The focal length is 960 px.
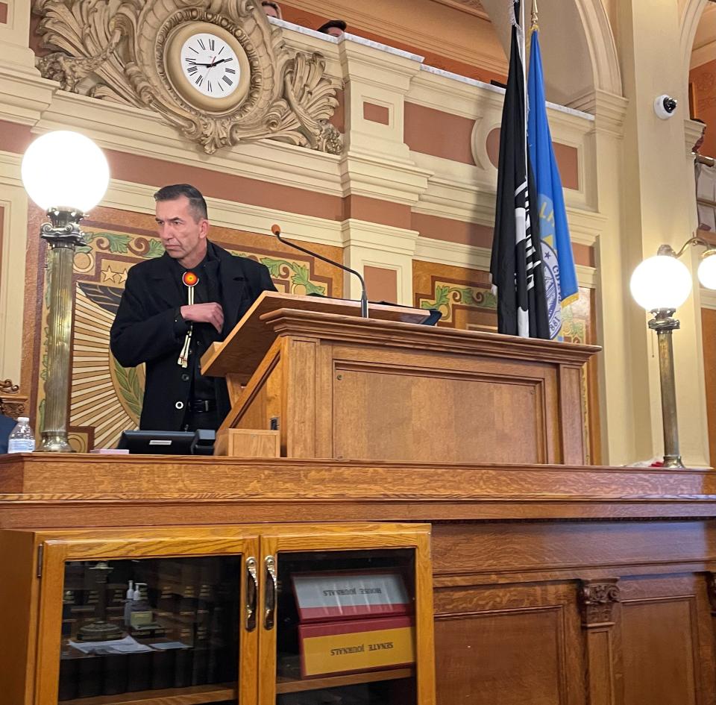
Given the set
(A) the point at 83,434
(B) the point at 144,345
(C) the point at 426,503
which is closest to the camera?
(C) the point at 426,503

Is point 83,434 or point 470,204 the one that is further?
point 470,204

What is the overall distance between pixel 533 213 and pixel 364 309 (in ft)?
9.62

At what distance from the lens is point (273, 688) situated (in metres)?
1.79

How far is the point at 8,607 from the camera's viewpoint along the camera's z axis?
1673 mm

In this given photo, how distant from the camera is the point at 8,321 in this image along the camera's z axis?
3.93 m

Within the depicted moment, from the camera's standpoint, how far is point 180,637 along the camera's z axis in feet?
5.80

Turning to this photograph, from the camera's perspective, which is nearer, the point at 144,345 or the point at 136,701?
the point at 136,701

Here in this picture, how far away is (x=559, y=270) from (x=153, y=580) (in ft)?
12.7

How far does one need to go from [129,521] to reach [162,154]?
3.02 meters

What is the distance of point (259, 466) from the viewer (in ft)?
6.31

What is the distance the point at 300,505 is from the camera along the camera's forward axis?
196 centimetres

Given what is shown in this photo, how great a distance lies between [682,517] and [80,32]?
328cm

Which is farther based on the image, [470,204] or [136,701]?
[470,204]

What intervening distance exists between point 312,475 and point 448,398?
0.54 meters

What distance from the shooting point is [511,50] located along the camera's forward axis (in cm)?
538

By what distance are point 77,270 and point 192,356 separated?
1.04 meters

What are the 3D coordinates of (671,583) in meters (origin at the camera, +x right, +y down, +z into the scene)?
(0.82, 0.60, 2.50)

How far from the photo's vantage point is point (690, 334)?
6.05 meters

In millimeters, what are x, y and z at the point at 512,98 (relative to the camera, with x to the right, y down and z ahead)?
(858, -1406, 5305)

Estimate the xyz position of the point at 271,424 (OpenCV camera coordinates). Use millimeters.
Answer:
(-200, 168, 2217)

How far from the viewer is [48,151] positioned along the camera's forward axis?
230cm

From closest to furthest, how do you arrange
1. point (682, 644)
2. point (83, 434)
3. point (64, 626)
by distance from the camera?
point (64, 626) → point (682, 644) → point (83, 434)
